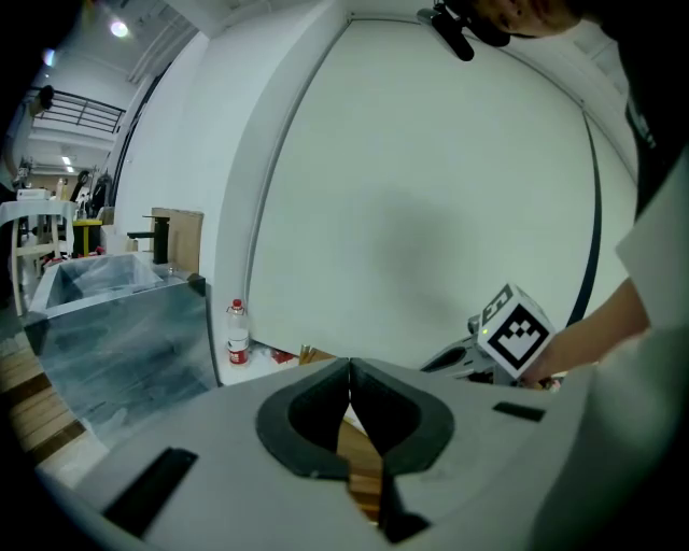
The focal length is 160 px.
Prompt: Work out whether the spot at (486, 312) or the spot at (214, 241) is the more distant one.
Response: The spot at (214, 241).

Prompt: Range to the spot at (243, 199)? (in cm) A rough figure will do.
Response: Approximately 49 cm.

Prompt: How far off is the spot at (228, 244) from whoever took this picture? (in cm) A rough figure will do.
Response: Approximately 49 cm.

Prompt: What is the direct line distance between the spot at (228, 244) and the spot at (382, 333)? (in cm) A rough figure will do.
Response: Approximately 64 cm.

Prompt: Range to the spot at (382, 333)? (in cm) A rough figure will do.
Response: Approximately 59 cm.

